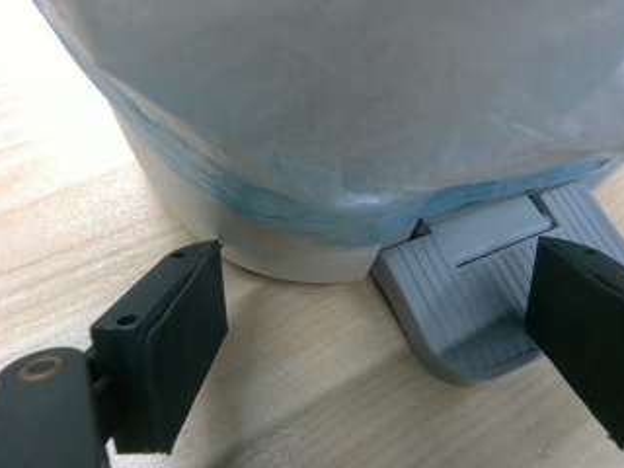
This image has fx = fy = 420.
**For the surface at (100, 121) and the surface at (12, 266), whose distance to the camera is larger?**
the surface at (100, 121)

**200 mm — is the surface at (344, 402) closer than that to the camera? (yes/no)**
yes

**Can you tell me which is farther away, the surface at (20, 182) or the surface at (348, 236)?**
the surface at (20, 182)

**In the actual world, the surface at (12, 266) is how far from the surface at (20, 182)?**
30 mm

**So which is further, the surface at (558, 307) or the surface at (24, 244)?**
the surface at (24, 244)

